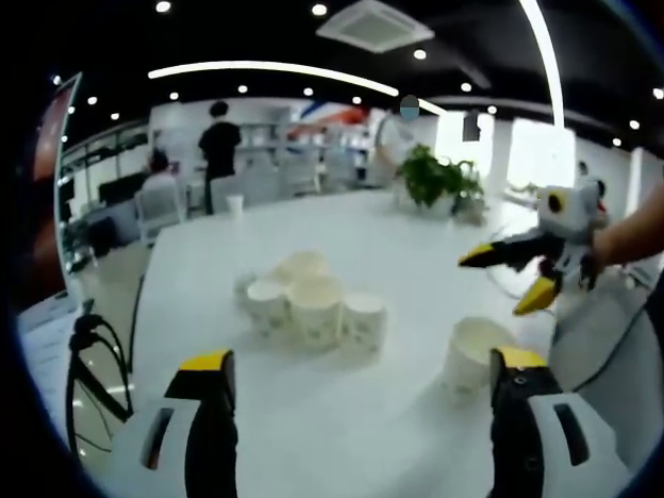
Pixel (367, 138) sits 5.684 metres from the camera.
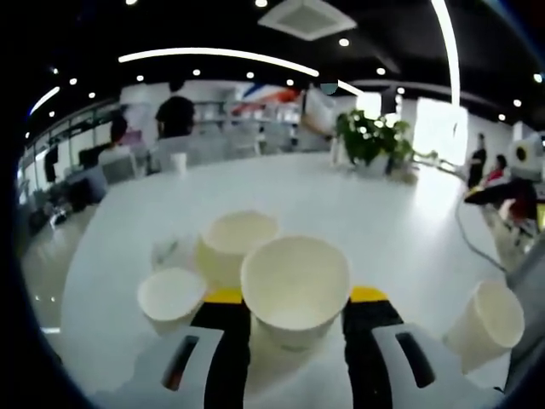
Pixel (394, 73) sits 2.957 metres from the camera.
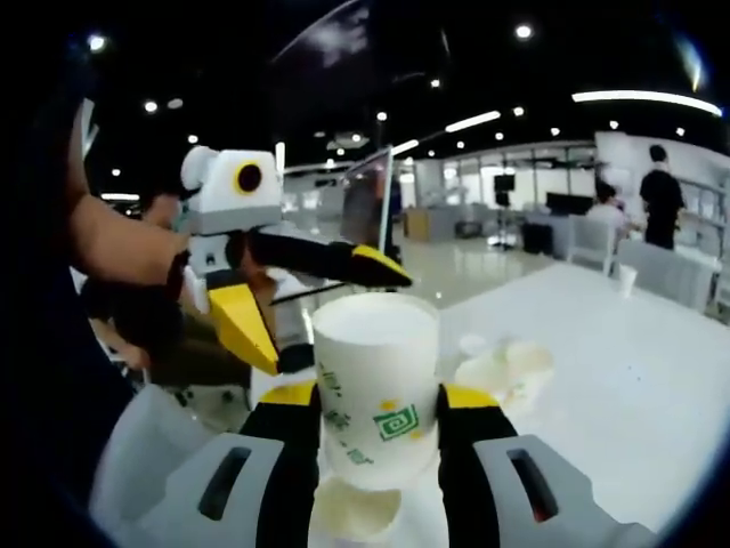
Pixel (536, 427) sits 0.230 metres from the camera.
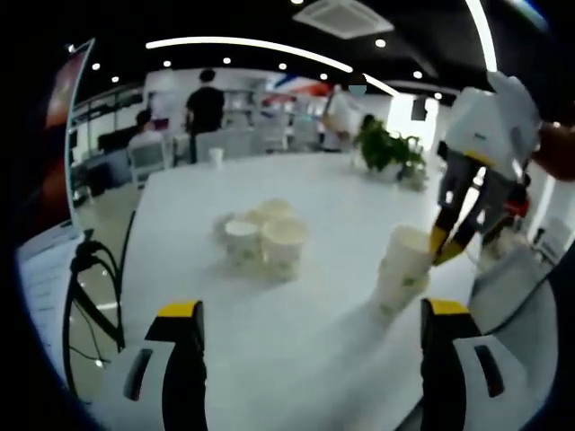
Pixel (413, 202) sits 0.705 metres from the camera.
